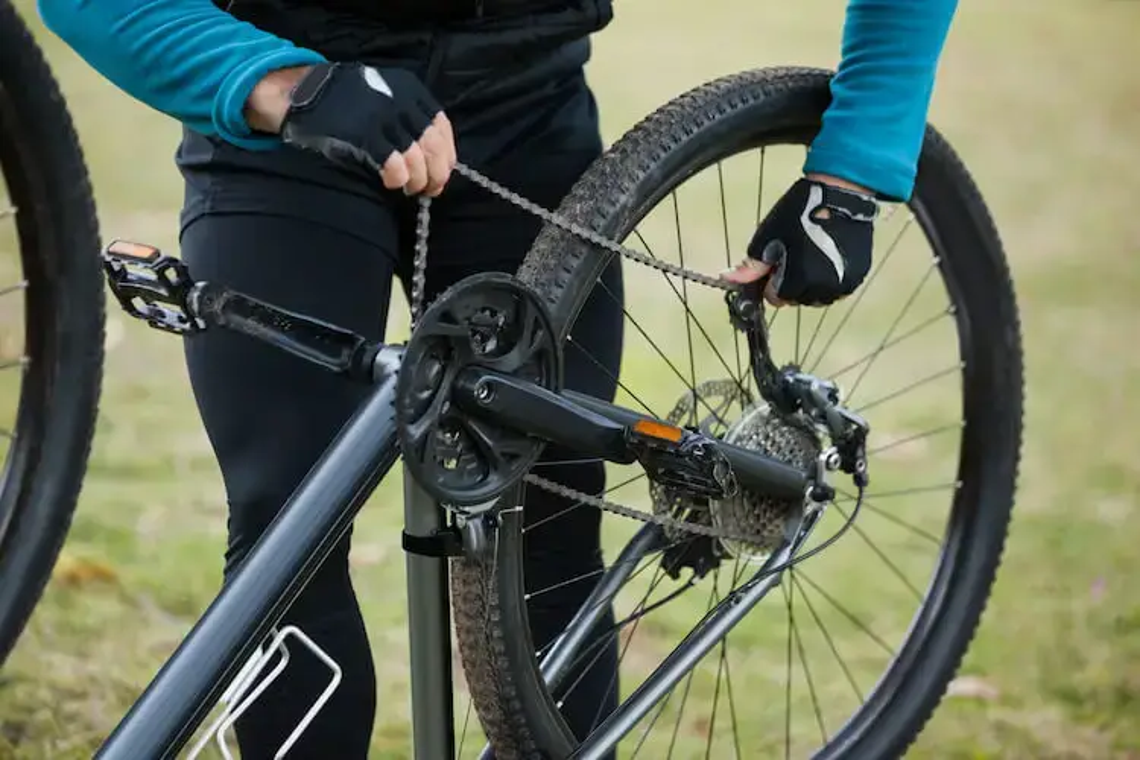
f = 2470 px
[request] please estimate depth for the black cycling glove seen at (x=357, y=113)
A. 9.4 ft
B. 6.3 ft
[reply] B
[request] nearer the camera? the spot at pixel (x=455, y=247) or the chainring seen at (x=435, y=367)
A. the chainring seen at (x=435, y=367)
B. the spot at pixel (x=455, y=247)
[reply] A
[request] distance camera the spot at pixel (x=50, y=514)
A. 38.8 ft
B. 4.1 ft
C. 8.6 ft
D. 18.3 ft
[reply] C
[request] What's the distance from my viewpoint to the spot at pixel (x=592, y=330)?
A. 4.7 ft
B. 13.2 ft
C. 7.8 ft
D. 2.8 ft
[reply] C
